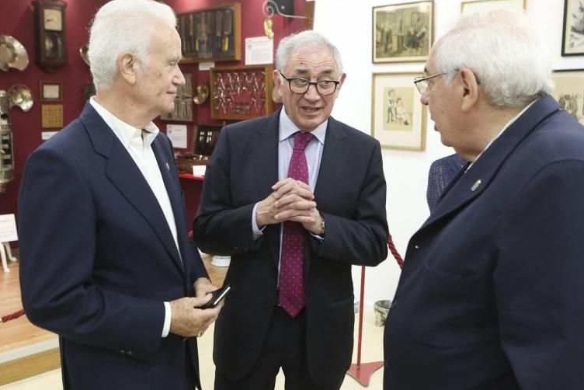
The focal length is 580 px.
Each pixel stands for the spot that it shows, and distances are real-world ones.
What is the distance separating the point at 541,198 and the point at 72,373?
1262 millimetres

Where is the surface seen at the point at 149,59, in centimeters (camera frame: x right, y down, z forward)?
(-39, -37, 156)

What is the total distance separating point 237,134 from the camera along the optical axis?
216 cm

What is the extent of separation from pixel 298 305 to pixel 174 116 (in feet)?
18.4

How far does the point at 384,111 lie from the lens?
190 inches

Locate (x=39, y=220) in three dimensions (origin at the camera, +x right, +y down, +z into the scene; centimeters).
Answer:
(-61, 6, 135)

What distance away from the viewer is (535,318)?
3.50ft

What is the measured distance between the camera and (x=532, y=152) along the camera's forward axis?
115cm

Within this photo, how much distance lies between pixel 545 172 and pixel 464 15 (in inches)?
17.9

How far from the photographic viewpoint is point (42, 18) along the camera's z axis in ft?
21.7

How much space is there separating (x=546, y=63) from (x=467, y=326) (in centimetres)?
58

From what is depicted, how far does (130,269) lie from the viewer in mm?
1518

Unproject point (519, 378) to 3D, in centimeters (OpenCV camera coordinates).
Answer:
(42, 34, 108)

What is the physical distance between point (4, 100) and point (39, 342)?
10.5ft

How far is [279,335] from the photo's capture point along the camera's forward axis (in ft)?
6.77

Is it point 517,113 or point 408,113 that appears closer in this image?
point 517,113

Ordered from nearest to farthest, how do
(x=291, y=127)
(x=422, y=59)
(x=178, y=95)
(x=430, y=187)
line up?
1. (x=291, y=127)
2. (x=430, y=187)
3. (x=422, y=59)
4. (x=178, y=95)

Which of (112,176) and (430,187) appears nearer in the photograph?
(112,176)

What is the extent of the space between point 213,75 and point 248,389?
5040 millimetres

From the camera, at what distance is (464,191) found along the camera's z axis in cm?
129

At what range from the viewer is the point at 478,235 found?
116 centimetres

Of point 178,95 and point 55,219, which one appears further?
point 178,95

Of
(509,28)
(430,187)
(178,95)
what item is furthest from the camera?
(178,95)
